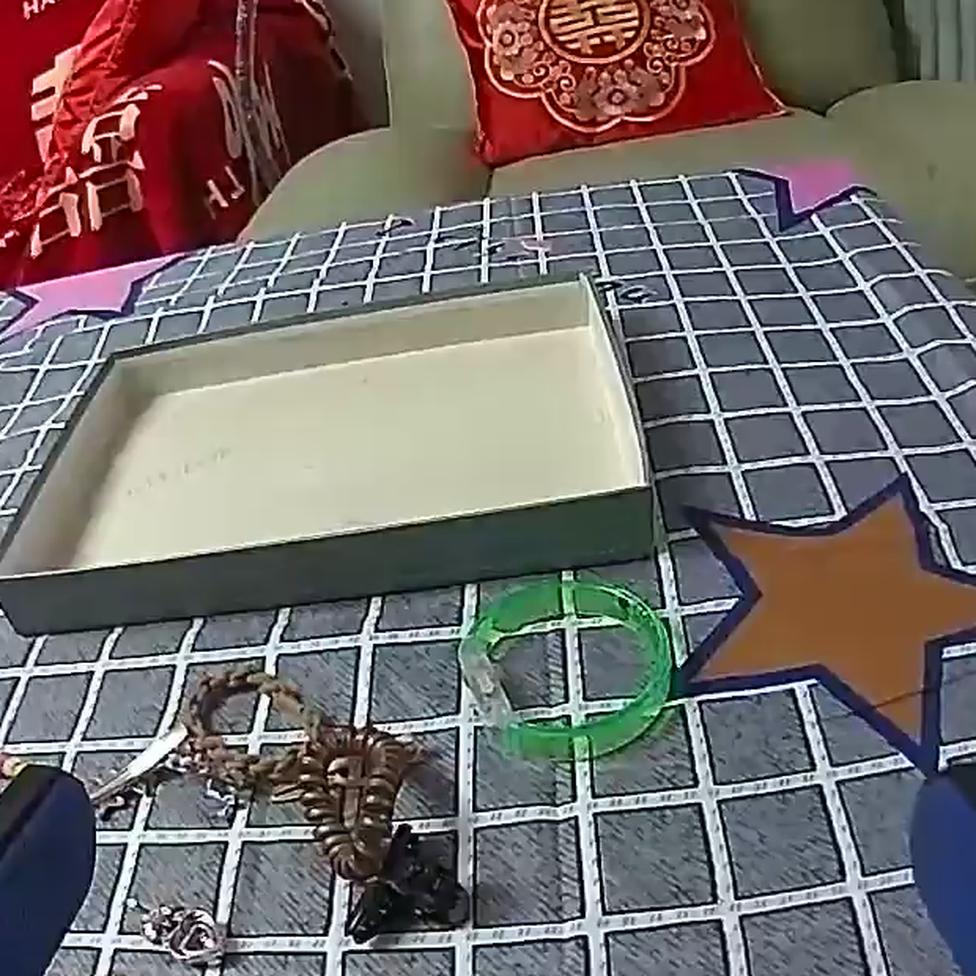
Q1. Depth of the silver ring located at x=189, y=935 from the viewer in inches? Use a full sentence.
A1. The silver ring located at x=189, y=935 lies at roughly 10.9 inches from the camera.

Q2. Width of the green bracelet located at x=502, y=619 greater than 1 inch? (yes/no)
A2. Yes.

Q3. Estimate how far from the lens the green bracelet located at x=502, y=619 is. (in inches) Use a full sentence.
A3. The camera sees the green bracelet located at x=502, y=619 at a depth of 14.7 inches.

